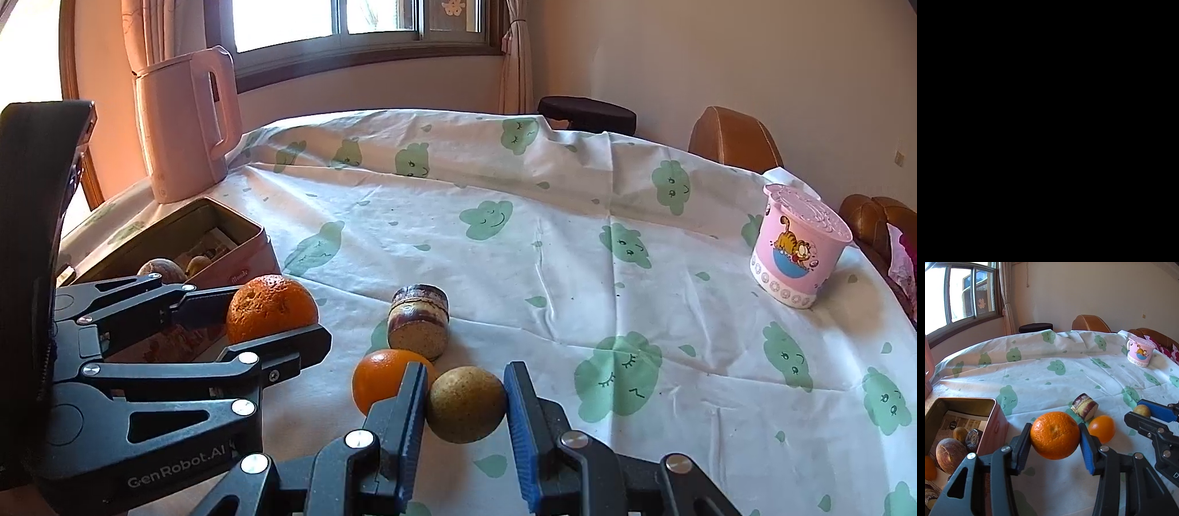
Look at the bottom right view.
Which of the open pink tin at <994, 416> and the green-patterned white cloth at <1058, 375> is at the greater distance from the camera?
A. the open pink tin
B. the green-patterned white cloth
B.
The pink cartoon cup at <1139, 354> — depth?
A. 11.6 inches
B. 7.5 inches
A.
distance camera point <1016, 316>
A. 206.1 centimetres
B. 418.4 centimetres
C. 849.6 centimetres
A.
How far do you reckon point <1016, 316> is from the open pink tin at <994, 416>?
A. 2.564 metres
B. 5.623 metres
A.
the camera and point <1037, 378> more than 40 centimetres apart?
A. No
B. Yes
A.
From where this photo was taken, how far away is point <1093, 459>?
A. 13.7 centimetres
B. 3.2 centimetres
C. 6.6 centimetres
C.
